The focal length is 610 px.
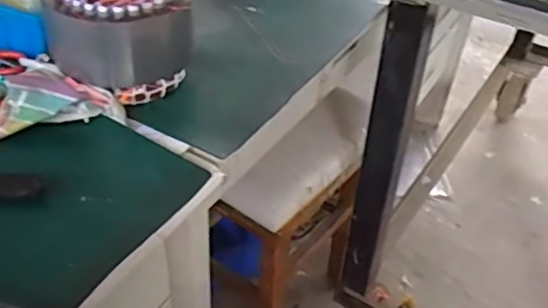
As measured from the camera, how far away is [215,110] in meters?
0.60

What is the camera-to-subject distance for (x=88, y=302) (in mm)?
450

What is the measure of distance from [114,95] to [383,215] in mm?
503

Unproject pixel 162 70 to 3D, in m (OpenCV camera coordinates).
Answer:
(-0.111, -0.083, 0.597)

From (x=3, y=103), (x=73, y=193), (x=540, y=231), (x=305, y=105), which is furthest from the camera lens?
(x=540, y=231)

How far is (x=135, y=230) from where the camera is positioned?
0.49 metres

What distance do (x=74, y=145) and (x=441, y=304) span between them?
0.95 m

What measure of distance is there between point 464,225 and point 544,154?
353 millimetres

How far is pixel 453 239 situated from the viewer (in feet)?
4.73

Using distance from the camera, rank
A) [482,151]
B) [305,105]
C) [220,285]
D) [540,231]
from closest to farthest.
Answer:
[305,105] < [220,285] < [540,231] < [482,151]

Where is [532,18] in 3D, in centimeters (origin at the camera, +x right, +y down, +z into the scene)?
(26.5, -14.0, 64.6)

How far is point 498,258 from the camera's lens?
143.0 centimetres

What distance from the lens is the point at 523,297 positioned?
1.35m

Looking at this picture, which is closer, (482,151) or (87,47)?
(87,47)

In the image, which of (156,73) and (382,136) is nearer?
(156,73)

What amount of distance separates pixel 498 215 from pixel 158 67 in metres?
1.20

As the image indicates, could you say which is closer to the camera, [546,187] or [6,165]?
[6,165]

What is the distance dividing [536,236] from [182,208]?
48.36 inches

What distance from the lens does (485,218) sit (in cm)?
154.3

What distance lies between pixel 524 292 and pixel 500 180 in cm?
35.3

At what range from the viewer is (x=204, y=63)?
0.67 meters

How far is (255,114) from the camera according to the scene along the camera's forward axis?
23.78 inches

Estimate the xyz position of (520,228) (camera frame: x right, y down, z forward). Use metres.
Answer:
(0.597, 0.181, 1.531)
